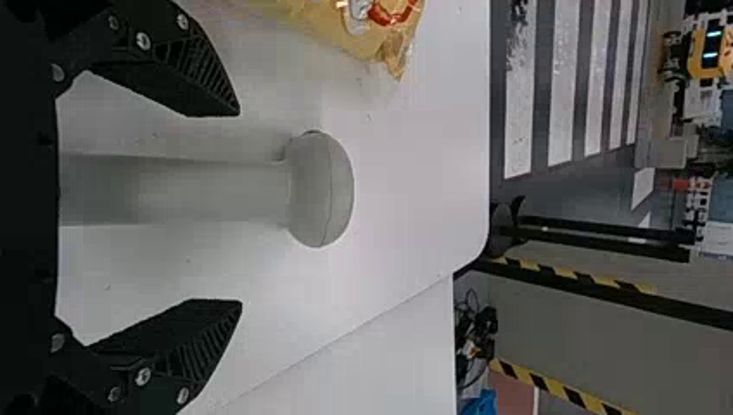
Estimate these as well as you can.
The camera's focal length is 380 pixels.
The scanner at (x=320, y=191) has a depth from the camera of 19.8 centimeters.
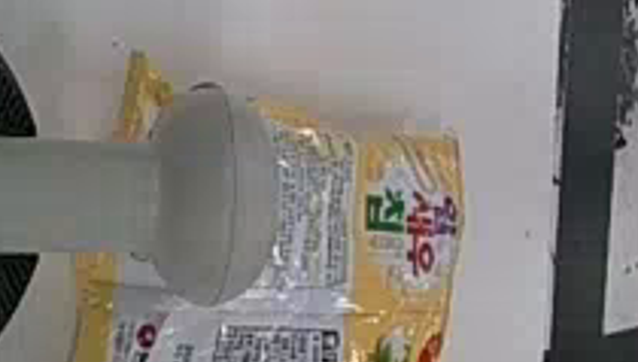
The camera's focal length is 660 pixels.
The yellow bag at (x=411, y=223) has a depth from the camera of 34.9 centimeters.
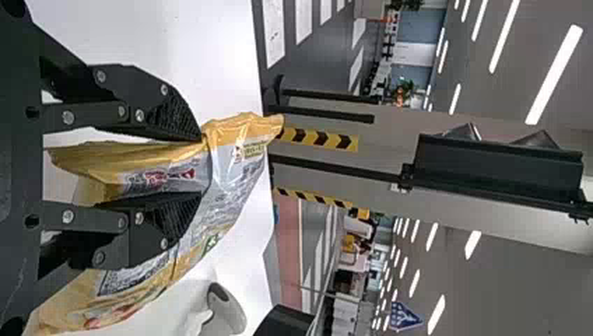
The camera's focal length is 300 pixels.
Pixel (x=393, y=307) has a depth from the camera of 477.6 centimeters.
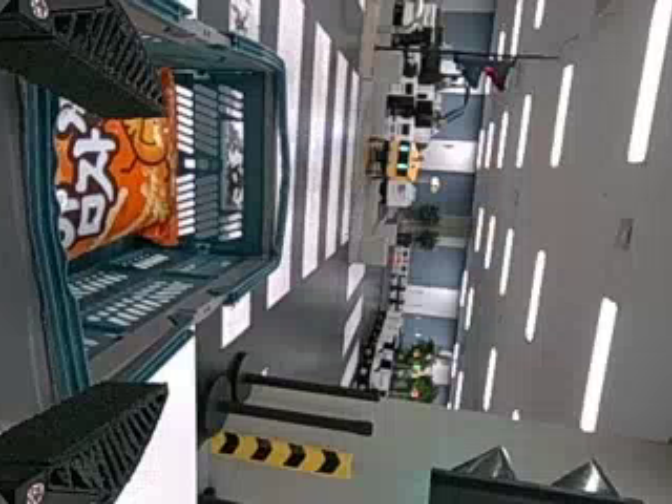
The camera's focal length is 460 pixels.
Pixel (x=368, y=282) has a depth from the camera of 949.5 centimeters.
